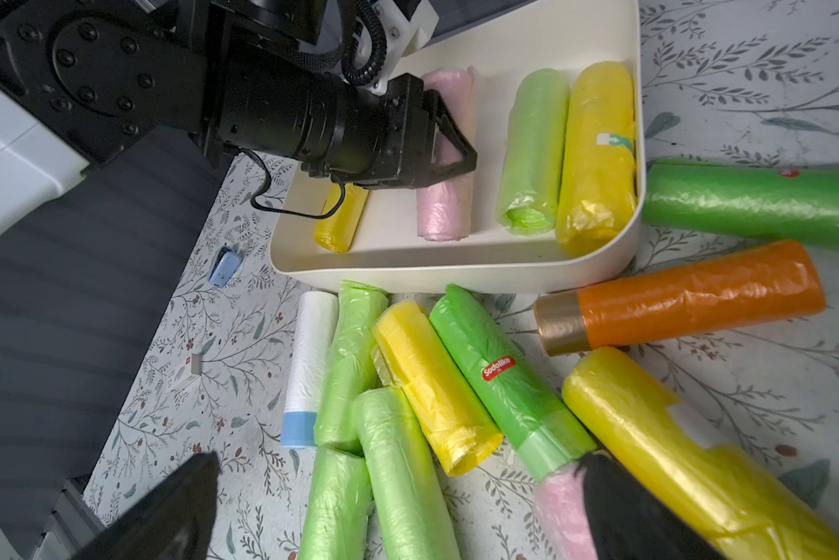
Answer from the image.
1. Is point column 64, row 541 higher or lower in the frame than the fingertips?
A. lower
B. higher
A
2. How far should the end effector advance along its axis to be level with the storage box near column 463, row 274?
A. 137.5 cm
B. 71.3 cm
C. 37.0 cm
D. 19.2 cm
D
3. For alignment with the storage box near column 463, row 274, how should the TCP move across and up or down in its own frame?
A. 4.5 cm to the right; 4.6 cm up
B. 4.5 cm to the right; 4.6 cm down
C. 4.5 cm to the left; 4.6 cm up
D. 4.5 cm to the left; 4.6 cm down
B
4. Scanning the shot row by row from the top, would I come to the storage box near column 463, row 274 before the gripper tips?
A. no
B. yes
B
